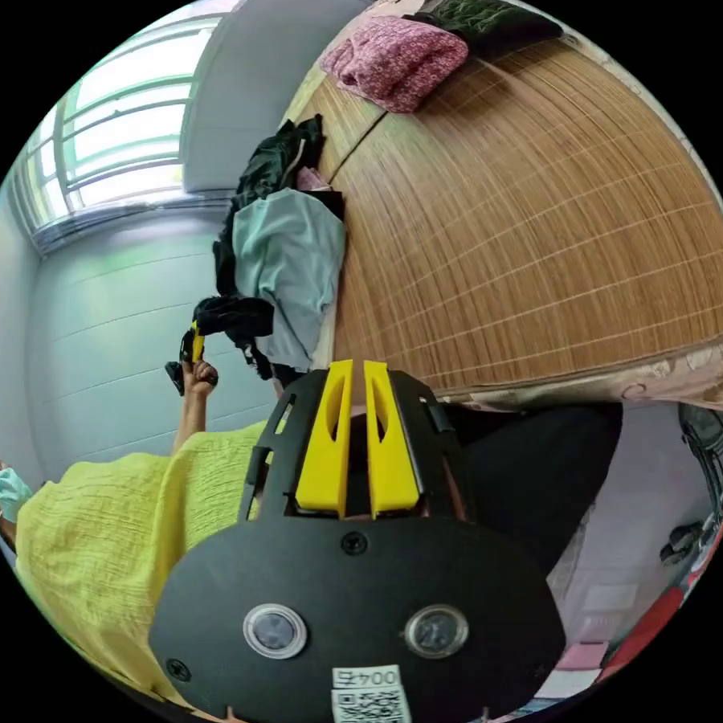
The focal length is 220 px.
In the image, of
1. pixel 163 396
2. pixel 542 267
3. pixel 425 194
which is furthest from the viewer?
pixel 163 396

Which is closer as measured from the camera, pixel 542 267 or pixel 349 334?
pixel 542 267

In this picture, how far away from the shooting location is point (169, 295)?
157.9 cm

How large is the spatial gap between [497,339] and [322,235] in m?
0.57

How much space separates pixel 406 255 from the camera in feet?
1.57

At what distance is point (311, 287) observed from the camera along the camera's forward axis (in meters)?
0.72

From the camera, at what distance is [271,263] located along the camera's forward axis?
0.71m

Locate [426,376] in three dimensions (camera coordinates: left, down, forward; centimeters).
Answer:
(-14.6, 3.2, 49.1)

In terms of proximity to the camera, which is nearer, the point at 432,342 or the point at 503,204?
the point at 503,204

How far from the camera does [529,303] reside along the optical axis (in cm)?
29.2

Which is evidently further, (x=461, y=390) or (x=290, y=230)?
(x=290, y=230)

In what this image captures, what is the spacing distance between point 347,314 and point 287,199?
42.7cm

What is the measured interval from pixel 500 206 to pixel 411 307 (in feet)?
0.92

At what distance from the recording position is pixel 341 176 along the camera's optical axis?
1.920 feet

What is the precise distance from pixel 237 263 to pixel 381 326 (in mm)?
604

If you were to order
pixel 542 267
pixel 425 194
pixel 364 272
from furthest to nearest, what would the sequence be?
pixel 364 272, pixel 425 194, pixel 542 267

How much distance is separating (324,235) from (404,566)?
737mm

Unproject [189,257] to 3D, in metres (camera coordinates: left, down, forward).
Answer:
(1.711, -1.067, 1.715)

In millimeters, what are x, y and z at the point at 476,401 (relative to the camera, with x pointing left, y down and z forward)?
(-229, 76, 404)

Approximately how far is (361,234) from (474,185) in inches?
13.62

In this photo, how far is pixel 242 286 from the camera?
2.457 feet

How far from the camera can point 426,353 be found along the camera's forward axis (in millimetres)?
481

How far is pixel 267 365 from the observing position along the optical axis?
3.404 feet
